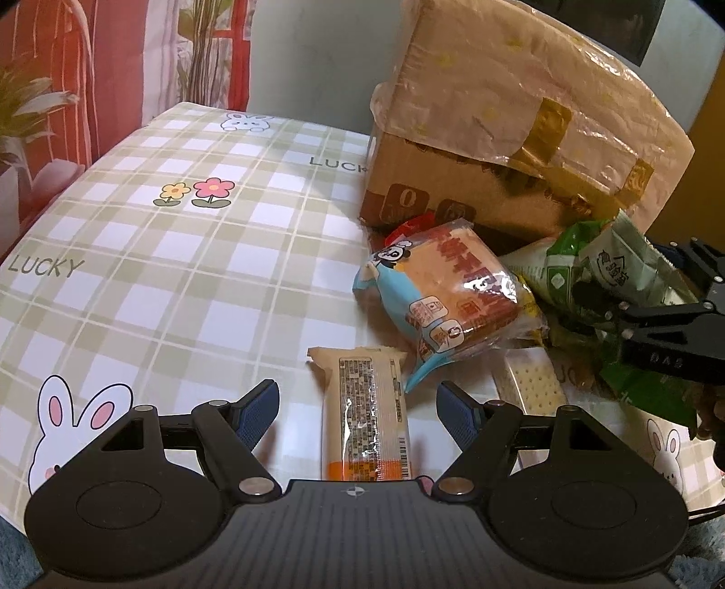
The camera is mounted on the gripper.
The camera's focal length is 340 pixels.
Q1. What's the distance to the spot at 495,392 from the camera position?
A1. It's about 8.6 inches away.

Q2. Give the pixel coordinates of a beige snack bar pack.
A2. 363,399

Q3. Looking at this photo, what's the depth of the spot at 288,307?
A3. Depth: 8.9 inches.

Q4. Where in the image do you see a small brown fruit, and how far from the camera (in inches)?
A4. This photo doesn't show any small brown fruit.

Q5. I'd like to know which is nearer the camera: the spot at 245,424 or the checked tablecloth at 181,272.
A5. The spot at 245,424, it seems.

Q6. Is there a green bag in view? (yes/no)
A6. yes

